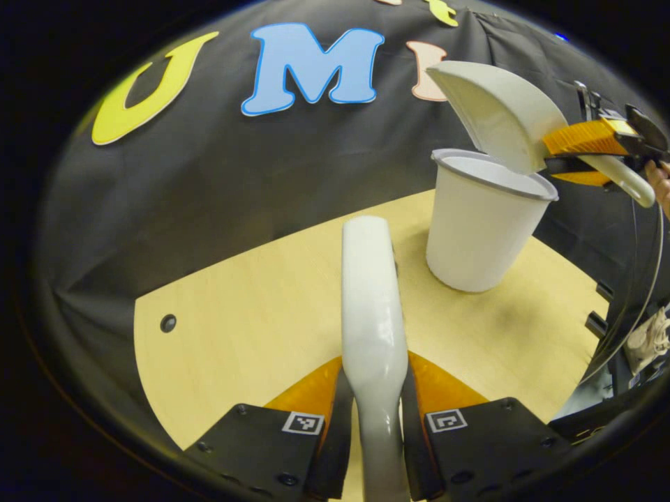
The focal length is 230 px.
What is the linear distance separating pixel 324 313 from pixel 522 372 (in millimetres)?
402

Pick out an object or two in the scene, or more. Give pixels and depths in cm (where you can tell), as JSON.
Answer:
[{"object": "white dustpan", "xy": [498, 111]}, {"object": "white broom handle", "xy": [371, 293], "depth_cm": 13.0}, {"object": "wooden table", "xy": [240, 328], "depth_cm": 38.4}, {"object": "white garbage bin", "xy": [484, 223], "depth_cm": 28.0}]

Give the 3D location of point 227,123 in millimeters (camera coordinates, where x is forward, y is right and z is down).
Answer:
(355, -244, -300)

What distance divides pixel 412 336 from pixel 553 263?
0.512 metres

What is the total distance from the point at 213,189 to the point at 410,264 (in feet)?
1.609

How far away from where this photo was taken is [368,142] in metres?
0.524

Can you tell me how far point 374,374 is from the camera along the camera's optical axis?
0.100 metres

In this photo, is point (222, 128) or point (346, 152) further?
point (346, 152)

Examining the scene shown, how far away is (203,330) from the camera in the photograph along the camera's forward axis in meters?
0.380

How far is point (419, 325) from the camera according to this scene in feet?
1.175

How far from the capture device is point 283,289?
0.448m

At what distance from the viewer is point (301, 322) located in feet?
1.269

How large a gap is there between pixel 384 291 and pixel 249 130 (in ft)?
1.541

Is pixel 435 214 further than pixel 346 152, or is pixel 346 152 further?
pixel 346 152

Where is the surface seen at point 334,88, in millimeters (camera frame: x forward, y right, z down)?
(395, -25, -442)

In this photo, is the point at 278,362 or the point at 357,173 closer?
the point at 278,362

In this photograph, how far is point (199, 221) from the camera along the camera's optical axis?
1.503 ft

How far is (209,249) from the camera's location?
20.11 inches
